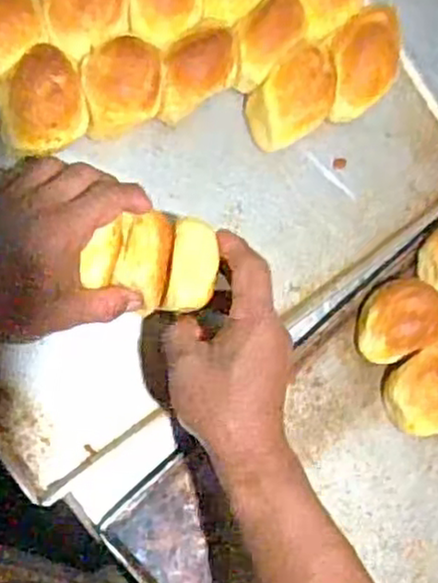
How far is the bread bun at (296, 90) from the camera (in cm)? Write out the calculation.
Opposite edges: (252, 140), (331, 61)
Real span ≈ 8.5 cm
Span in pixels = √((331 − 252)² + (140 − 61)²) = 112 px
Focal length ≈ 710 px
Depth = focal length × real span / span in pixels = 710 × 8.5 / 112 = 53.9 cm
